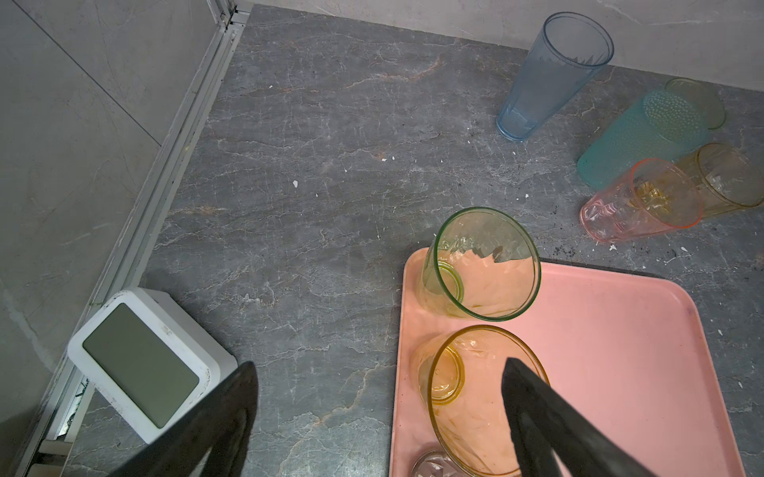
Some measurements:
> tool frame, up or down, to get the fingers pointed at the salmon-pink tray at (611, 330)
In the end effector's frame, pointing straight at the salmon-pink tray at (611, 330) requires the gripper to move down.
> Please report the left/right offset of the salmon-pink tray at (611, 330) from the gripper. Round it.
Roughly 0.29 metres right for the salmon-pink tray at (611, 330).
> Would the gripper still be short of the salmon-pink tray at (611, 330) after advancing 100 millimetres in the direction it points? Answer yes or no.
Yes
